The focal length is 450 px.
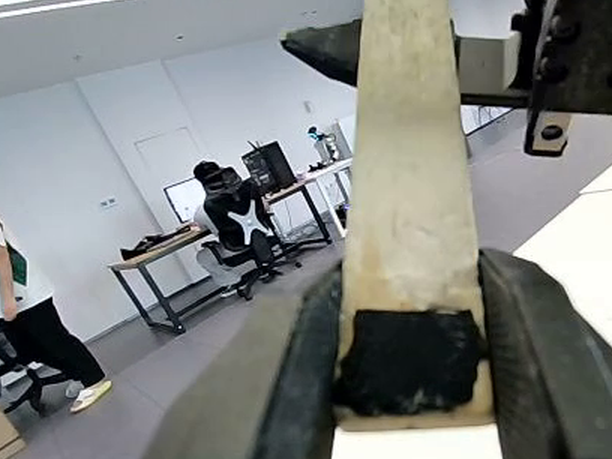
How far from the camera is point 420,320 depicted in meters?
0.08

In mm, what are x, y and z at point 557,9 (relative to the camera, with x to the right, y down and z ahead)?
(62, -55, 106)

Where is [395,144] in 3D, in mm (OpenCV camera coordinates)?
(21, -20, 105)

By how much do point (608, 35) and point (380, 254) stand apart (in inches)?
3.24

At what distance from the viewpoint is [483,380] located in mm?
72

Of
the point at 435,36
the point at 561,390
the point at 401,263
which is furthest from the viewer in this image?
the point at 435,36

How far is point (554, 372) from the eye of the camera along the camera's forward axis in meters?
0.05

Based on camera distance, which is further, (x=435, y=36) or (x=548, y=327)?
(x=435, y=36)

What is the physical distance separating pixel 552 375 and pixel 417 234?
41 mm

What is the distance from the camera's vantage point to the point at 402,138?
4.15 inches

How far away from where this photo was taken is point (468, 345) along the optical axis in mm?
75

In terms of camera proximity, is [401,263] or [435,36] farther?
[435,36]

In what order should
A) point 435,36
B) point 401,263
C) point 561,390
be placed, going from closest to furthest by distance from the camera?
1. point 561,390
2. point 401,263
3. point 435,36

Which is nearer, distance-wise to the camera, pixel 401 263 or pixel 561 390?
pixel 561 390

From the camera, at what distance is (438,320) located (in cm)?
7.8

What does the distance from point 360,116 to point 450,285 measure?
0.169 feet

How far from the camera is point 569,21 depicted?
10.6cm

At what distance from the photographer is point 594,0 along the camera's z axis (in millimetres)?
101

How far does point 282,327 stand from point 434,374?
2.8cm

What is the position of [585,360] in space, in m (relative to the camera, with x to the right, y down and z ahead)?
(0.037, 0.017, 0.054)

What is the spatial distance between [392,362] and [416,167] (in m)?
0.04

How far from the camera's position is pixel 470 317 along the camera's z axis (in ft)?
0.25
